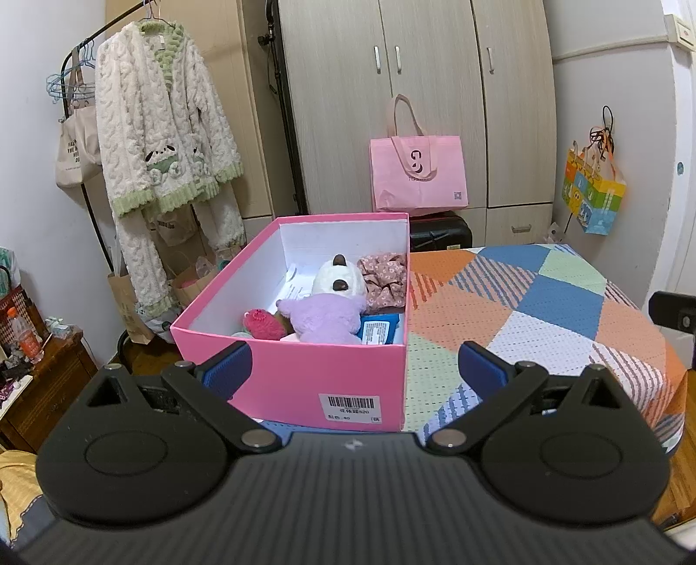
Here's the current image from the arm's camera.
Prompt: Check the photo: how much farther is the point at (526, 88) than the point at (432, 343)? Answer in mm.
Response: It's 611 millimetres deeper.

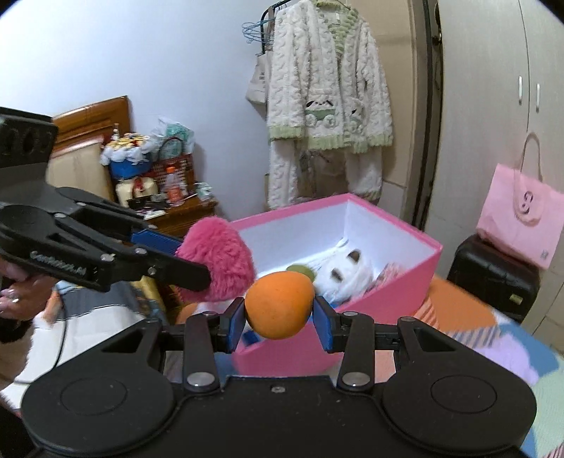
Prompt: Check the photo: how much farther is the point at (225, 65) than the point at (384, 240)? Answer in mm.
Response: It's 767 millimetres deeper.

